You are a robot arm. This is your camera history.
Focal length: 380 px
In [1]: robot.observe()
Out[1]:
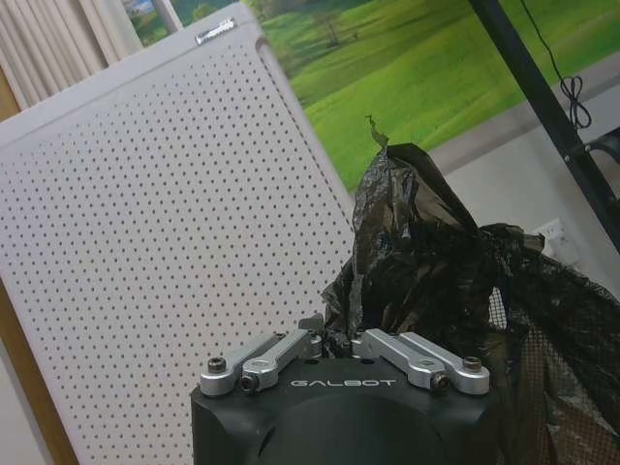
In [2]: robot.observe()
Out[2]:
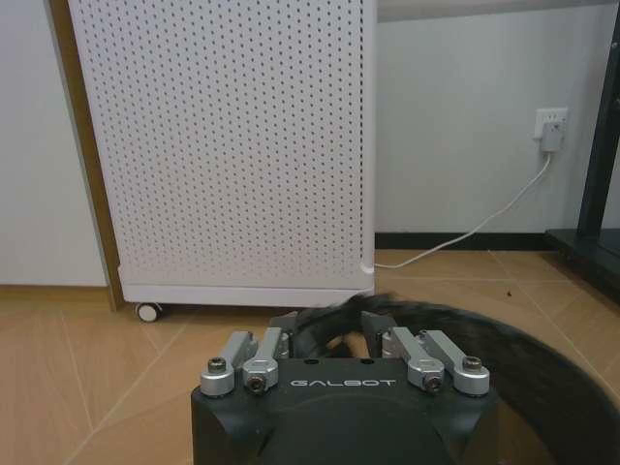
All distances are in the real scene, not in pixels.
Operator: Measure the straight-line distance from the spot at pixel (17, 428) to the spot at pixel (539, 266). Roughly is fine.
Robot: 50 inches
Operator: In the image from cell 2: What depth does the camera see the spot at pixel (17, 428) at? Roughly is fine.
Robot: 24 inches
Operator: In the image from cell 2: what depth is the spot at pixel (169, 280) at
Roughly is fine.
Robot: 33 inches
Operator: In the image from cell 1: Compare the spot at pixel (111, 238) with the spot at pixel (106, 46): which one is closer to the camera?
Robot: the spot at pixel (111, 238)
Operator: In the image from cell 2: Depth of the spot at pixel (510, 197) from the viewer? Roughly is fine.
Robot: 47 inches
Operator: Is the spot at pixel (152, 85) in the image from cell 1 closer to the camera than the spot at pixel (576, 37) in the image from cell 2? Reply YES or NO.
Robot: YES
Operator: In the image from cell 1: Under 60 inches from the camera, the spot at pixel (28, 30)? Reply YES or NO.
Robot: YES
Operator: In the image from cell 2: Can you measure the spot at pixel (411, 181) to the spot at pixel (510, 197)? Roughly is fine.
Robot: 12 inches
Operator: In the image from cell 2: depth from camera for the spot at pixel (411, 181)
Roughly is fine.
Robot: 48 inches
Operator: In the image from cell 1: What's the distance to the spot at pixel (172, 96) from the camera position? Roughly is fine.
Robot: 24 inches
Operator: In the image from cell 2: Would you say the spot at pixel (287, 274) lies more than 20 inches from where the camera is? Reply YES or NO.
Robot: YES
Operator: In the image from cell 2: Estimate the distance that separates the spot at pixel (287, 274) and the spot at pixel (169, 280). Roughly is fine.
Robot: 10 inches
